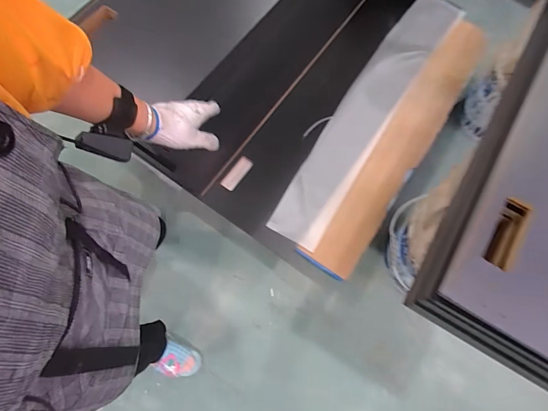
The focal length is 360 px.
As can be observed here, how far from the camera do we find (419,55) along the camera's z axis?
4.643 ft

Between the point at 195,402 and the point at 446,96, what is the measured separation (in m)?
1.41

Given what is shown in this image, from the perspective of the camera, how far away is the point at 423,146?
1.34 metres

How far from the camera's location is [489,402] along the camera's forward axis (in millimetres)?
1196

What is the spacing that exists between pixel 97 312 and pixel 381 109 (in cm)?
121.1

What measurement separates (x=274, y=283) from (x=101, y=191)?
2.676 feet

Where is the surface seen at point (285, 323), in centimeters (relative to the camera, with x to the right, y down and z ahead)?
(4.2, 41.4, 127.2)

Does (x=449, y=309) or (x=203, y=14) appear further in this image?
(x=203, y=14)

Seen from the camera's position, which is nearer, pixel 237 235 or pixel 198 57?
pixel 198 57

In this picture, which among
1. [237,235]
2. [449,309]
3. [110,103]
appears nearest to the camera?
[110,103]

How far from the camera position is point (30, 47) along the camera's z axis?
31.8 cm

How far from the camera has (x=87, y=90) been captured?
465mm

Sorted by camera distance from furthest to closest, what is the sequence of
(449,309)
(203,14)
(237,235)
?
(237,235), (203,14), (449,309)

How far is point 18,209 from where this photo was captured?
0.876 ft

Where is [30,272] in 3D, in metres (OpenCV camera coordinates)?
(-0.186, 0.051, 0.277)

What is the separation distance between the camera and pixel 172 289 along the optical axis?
1.29 metres

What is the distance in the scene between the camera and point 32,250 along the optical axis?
0.921 ft

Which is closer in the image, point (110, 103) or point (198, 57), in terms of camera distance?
point (110, 103)

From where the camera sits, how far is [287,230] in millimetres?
1195

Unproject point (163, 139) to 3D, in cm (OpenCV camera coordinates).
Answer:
(-17.5, -10.4, 57.5)

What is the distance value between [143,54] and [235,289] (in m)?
0.85

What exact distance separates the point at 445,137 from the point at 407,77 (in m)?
0.34

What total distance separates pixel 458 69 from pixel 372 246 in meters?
0.75
